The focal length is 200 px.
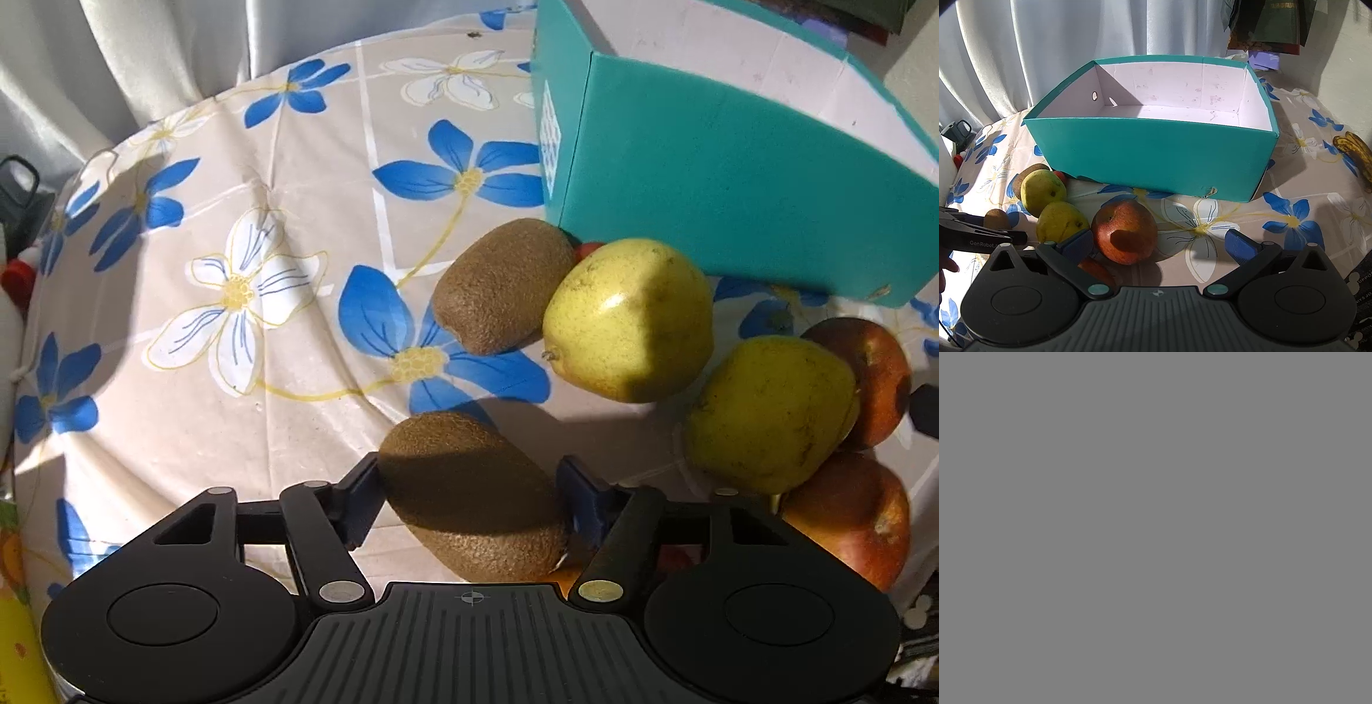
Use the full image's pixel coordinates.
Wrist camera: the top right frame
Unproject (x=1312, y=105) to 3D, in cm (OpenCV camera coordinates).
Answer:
(39.8, -19.7, 37.8)

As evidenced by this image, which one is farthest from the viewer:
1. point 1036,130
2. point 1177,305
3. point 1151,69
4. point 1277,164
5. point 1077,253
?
point 1151,69

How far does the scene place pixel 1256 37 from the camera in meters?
0.304

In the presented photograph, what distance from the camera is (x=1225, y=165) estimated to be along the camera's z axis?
19.3cm

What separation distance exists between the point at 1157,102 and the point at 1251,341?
0.400 m

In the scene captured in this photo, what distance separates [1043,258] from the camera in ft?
0.230

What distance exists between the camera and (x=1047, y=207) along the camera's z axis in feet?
0.599

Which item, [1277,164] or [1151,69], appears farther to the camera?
[1151,69]

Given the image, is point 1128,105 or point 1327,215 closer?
point 1327,215

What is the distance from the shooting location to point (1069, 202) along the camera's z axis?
0.844 feet

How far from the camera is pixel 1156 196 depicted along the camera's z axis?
0.830ft

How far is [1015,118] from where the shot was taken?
0.447 metres

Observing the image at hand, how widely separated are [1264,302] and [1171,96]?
0.376 m

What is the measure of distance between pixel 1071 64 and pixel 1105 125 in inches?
16.04

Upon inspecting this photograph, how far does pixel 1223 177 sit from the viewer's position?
0.682ft

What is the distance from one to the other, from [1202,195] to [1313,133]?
0.981 feet

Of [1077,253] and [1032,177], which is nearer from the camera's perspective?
[1077,253]

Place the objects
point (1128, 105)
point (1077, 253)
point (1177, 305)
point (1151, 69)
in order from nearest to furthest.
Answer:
point (1177, 305) < point (1077, 253) < point (1151, 69) < point (1128, 105)

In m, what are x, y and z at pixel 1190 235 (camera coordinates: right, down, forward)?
(0.035, 0.058, 0.218)

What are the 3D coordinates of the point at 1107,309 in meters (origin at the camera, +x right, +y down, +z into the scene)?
(-0.014, 0.035, 0.047)

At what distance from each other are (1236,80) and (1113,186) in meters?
0.273

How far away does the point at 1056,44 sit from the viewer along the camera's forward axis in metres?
0.374

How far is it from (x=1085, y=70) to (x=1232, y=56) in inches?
17.87
